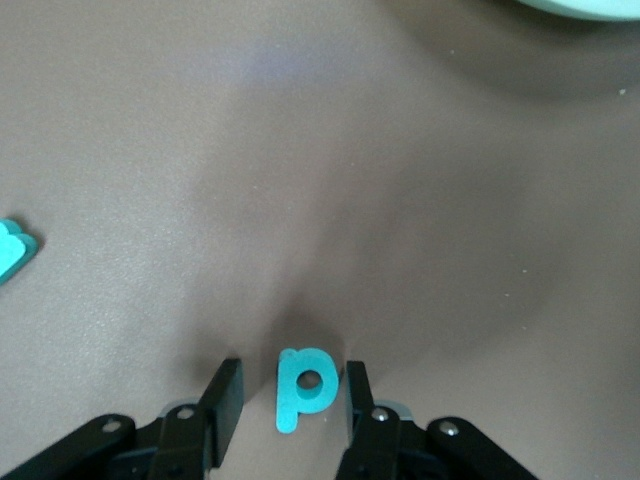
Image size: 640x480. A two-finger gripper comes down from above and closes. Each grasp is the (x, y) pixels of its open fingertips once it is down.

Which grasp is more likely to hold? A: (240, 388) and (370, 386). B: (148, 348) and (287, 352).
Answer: A

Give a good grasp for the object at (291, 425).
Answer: [[249, 388], [362, 386]]

